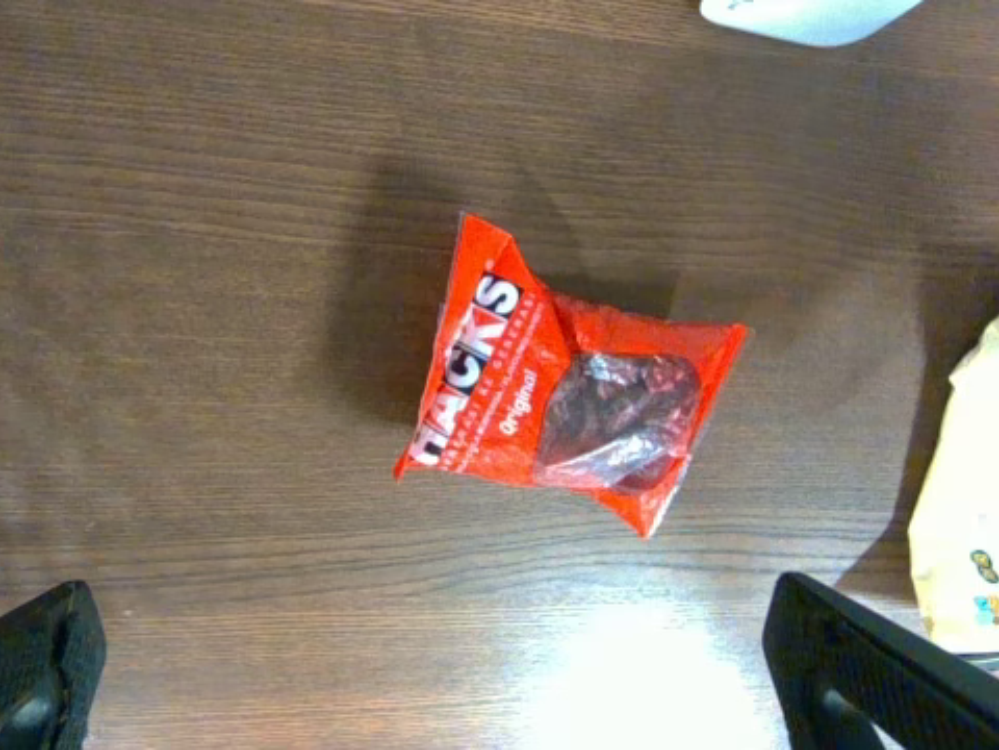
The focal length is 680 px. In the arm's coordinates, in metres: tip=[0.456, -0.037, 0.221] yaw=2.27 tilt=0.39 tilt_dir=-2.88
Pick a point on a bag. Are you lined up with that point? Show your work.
Bag: pixel (573, 384)
Going straight down, the gripper lands at: (352, 398)
Gap right in the image ≈ 0.096 m
Gap up in the image ≈ 0.010 m
Image right, in the arm's axes = (cos(yaw), sin(yaw)) = (cos(2.27), sin(2.27)) = (-0.644, 0.765)
Image up, in the arm's axes = (-sin(yaw), cos(yaw)) = (-0.765, -0.644)
Move = gap right · image right + gap up · image up = 0.096 · (-0.644, 0.765) + 0.010 · (-0.765, -0.644) = (-0.069, 0.067) m
Target = tip + move = (0.456, -0.037) + (-0.069, 0.067) = (0.387, 0.030) m
Distance to move = √((-0.069)² + 0.067²) = 0.096 m
Lined up (within 0.02 m)? 0.096 ≥ 0.02, so no
